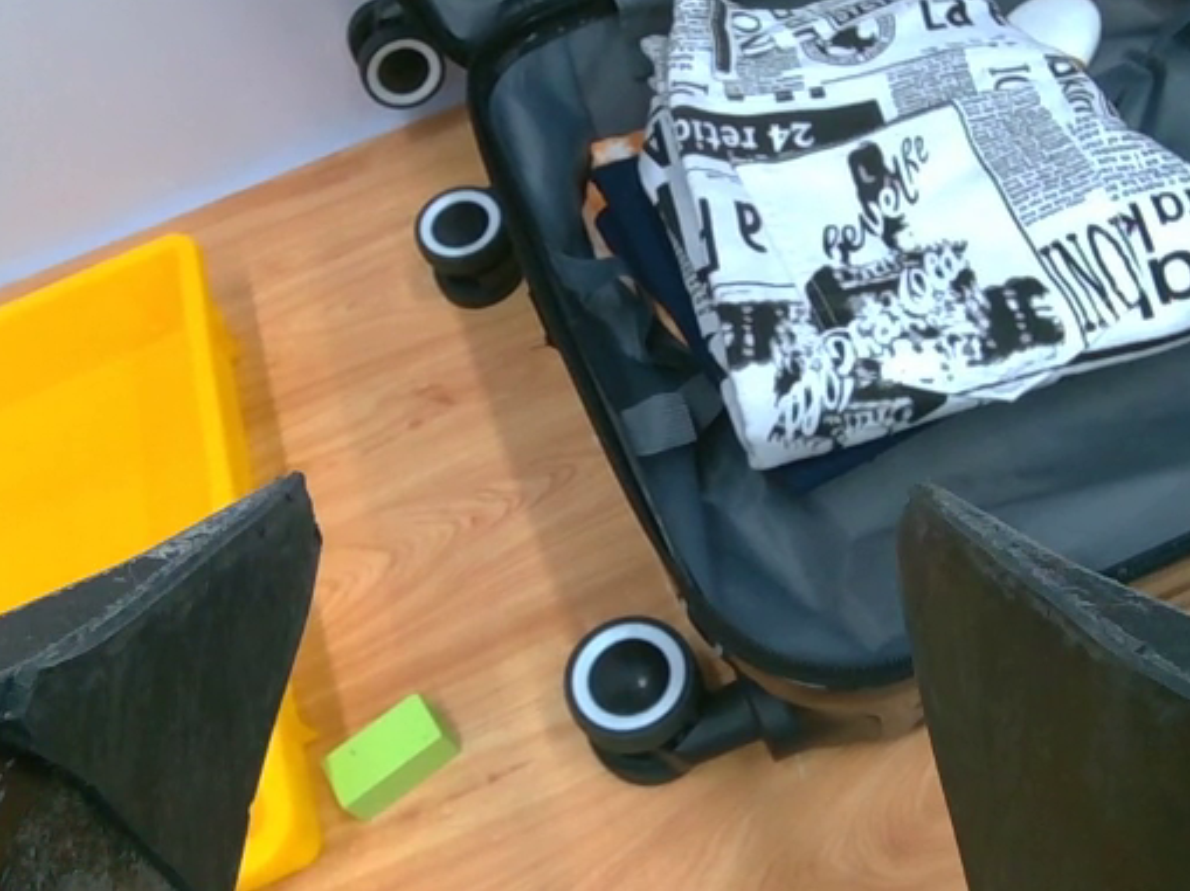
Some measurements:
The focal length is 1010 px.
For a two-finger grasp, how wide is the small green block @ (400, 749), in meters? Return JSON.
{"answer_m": 0.032}

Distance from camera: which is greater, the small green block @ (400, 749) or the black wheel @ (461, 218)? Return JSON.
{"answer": "black wheel"}

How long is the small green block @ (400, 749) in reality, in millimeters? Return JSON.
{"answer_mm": 52}

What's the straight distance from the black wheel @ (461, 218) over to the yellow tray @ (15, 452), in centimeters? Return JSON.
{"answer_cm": 30.3}

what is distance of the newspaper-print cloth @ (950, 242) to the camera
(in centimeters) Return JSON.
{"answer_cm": 42.8}

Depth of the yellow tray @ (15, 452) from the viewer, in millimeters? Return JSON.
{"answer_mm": 598}

